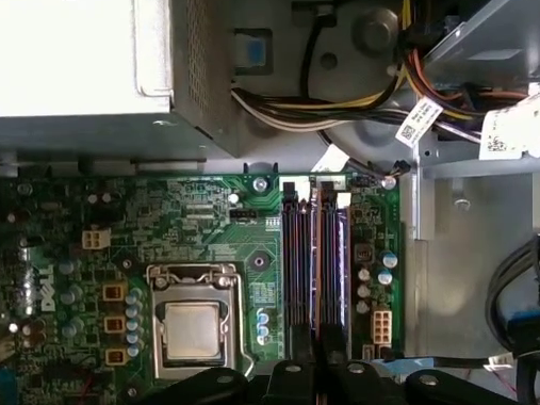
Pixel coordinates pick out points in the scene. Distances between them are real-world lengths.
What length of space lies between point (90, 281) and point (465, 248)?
224 millimetres

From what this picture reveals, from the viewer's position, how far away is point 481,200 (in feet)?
0.826

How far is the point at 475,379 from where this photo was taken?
25.6 cm

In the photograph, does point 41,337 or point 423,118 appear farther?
point 41,337

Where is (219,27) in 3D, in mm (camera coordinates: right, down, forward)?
(-22, -76, 185)

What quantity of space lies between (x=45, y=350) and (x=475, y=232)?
0.264 m

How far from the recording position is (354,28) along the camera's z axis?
0.244 m

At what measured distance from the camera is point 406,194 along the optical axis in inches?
9.53

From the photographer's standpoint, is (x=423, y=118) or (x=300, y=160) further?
(x=300, y=160)

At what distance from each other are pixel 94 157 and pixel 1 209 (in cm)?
6.5

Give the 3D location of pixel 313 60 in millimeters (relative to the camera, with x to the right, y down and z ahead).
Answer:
(25, -82, 244)

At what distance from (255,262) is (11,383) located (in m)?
0.156

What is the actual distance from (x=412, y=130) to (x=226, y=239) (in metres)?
0.116

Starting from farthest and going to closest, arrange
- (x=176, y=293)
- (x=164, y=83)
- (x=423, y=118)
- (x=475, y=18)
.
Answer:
1. (x=176, y=293)
2. (x=423, y=118)
3. (x=475, y=18)
4. (x=164, y=83)

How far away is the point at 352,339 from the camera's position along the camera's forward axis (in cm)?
23.3

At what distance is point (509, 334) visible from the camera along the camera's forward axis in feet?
0.796

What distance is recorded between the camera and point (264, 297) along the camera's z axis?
0.239 m

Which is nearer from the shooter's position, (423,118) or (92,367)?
(423,118)

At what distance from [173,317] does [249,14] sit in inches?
6.99

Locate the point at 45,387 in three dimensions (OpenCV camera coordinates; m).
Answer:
(-0.130, 0.107, 0.244)

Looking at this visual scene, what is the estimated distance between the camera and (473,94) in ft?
0.718

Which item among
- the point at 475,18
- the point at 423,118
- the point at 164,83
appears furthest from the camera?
the point at 423,118

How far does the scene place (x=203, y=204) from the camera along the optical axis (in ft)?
0.782
